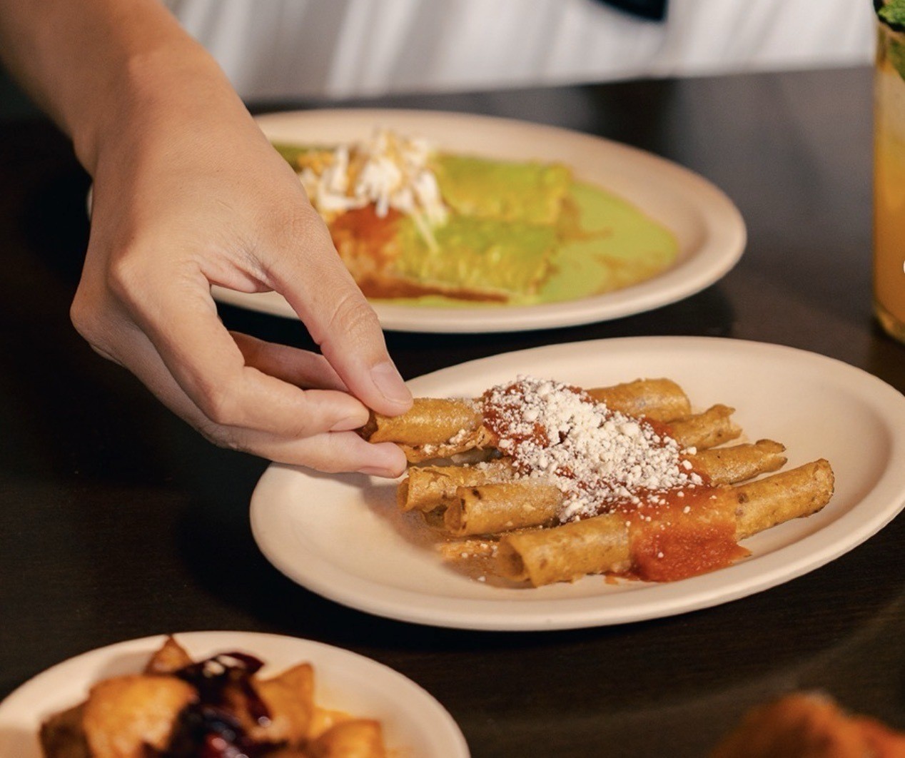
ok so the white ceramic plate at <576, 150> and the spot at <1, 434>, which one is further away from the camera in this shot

the white ceramic plate at <576, 150>

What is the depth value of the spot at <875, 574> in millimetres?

504 millimeters

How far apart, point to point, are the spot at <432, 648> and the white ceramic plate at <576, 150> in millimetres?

364 millimeters

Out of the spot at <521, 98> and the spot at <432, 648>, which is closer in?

the spot at <432, 648>

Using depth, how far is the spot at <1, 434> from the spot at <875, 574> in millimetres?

276 millimeters

